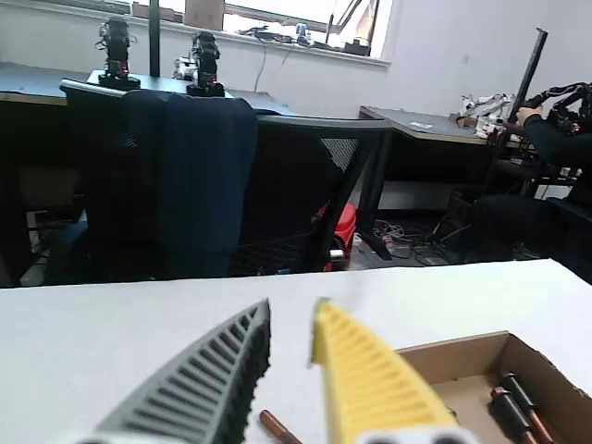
1. For this image, determine the depth of the spot at pixel (97, 339).
0.41 m or so.
2. Measure how far the spot at pixel (322, 129) and the spot at pixel (471, 63) are from each other.
Somewhere around 2.39 m.
3. I wonder if the spot at pixel (463, 172) is further away from the camera than the spot at pixel (221, 79).
Yes
4. What distance is the spot at pixel (471, 63) from the camera at?
It's 2.59 m away.
